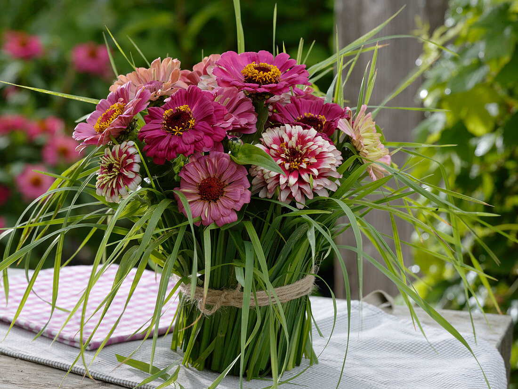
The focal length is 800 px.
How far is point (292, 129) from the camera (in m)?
0.670
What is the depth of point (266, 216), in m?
0.698
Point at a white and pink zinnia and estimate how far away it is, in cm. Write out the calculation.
Position in the image: (296, 165)
Opposite edges: (251, 174), (341, 156)
Apparent size = sqrt((341 - 251)**2 + (174 - 156)**2) = 92 px
Actual size ~ 7.6 cm
Depth = focal length * actual size / apparent size = 800 * 7.6 / 92 = 66.1 cm
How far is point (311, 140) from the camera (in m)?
0.664
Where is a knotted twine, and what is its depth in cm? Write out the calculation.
Position in the image: (238, 294)
Opposite edges: (184, 297), (311, 289)
Apparent size = sqrt((311 - 184)**2 + (297 - 289)**2) = 127 px
Actual size ~ 11.3 cm
Depth = focal length * actual size / apparent size = 800 * 11.3 / 127 = 71.2 cm
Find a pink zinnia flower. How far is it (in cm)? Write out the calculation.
Position in the image: (260, 72)
Opposite edges: (213, 68), (309, 75)
Apparent size = sqrt((309 - 213)**2 + (75 - 68)**2) = 96 px
Actual size ~ 8.1 cm
Depth = focal length * actual size / apparent size = 800 * 8.1 / 96 = 67.5 cm
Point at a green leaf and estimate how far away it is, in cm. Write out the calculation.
Position in the image: (255, 158)
Opposite edges: (237, 151), (285, 174)
Apparent size = sqrt((285 - 237)**2 + (174 - 151)**2) = 53 px
Actual size ~ 4.2 cm
Depth = focal length * actual size / apparent size = 800 * 4.2 / 53 = 63.4 cm
